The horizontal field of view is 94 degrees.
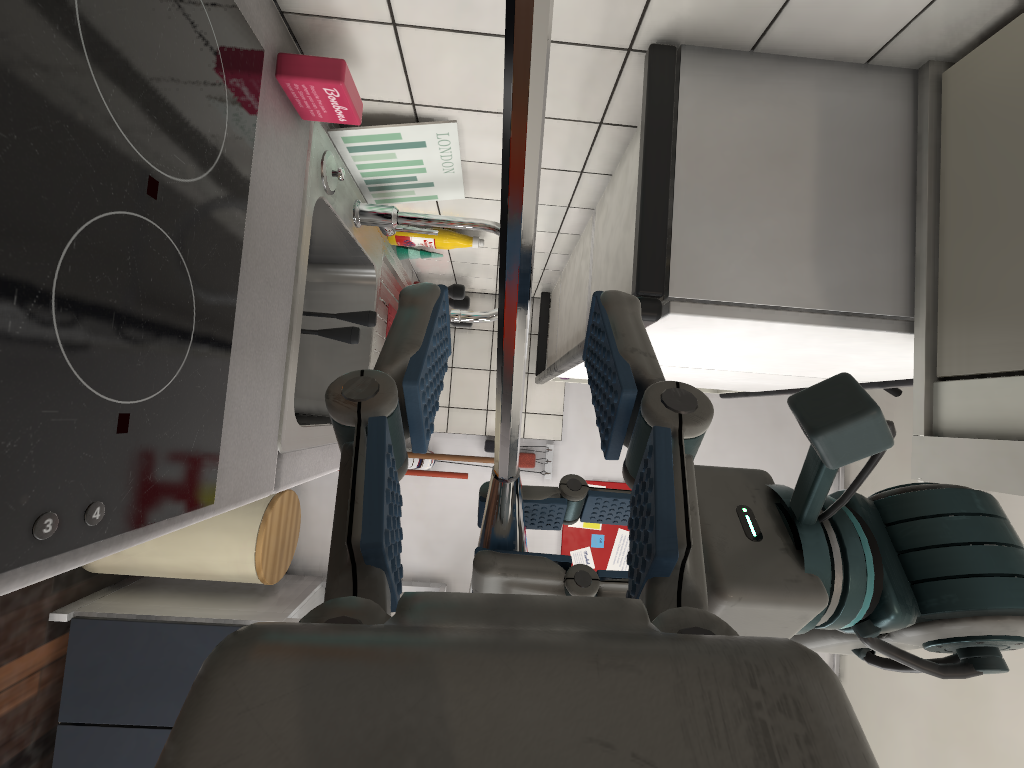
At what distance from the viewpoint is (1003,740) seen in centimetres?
129.4

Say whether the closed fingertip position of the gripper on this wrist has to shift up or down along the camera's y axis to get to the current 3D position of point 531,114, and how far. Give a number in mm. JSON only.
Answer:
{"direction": "up", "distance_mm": 51}

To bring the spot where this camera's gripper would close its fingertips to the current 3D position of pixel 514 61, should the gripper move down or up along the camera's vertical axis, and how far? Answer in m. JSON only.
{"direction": "up", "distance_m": 0.059}

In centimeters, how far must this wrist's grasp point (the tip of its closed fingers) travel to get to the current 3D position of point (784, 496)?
16.7

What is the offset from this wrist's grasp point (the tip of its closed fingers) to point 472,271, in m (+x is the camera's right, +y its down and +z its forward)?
(-0.136, -0.371, 1.495)

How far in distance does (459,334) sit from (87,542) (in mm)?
1575

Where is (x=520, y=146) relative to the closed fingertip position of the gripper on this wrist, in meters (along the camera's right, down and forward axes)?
(0.000, -0.046, -0.023)

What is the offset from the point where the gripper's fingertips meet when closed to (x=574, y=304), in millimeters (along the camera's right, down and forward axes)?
(163, -200, 1135)

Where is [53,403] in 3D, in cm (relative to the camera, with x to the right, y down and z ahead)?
(-30.4, 1.3, 32.0)

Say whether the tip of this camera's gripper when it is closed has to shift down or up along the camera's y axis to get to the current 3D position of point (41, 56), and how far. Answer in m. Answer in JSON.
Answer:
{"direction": "up", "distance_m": 0.190}

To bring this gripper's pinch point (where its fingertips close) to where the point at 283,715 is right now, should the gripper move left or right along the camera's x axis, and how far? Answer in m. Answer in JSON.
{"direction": "left", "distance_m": 0.024}

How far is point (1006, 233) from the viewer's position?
499mm

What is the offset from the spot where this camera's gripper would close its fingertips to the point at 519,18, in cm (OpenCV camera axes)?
(0.0, -6.5, -3.8)

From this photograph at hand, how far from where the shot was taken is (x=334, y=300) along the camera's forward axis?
1.158 meters

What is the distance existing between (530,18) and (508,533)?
0.601ft

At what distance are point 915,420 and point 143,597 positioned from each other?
2.001 metres

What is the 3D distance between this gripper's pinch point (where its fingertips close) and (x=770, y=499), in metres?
0.170

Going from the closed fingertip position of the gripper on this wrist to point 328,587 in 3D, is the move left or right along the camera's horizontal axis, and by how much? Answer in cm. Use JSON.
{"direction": "left", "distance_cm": 3.2}

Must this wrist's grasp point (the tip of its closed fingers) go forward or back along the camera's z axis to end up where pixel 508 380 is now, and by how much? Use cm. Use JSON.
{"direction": "forward", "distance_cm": 2.5}

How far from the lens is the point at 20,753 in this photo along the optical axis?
1.316 m
